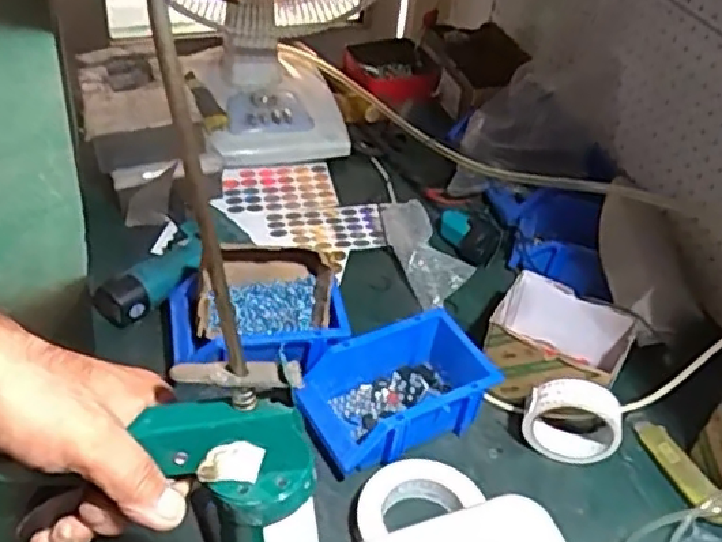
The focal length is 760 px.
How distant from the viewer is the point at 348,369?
804 mm

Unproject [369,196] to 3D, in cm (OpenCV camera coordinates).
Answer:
(1.3, -10.9, 111.4)

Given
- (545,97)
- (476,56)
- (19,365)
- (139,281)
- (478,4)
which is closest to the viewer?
(19,365)

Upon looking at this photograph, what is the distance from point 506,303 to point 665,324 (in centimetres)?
20.6

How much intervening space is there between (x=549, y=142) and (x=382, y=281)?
363 mm

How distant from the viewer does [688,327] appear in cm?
88.8

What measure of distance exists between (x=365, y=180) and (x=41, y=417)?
0.844 m

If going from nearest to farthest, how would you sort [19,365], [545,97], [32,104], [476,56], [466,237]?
[19,365]
[466,237]
[545,97]
[476,56]
[32,104]

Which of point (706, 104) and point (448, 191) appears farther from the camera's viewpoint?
point (448, 191)

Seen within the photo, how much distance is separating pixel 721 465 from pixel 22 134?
218.5 centimetres

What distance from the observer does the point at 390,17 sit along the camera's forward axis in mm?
1665

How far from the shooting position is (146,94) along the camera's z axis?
1053mm

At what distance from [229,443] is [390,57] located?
3.655 ft

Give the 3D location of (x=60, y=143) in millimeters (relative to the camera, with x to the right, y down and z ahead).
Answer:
(-888, -376, 2249)

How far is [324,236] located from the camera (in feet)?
3.394

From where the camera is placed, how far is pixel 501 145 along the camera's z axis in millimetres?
1075

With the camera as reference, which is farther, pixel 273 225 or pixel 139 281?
pixel 273 225

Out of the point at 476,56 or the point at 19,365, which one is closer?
the point at 19,365

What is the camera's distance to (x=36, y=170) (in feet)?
7.175

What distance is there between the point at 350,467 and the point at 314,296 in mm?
202

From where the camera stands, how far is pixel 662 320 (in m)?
0.898

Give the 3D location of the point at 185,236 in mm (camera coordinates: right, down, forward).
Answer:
(-216, -43, 939)

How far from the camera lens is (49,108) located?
2.350 meters
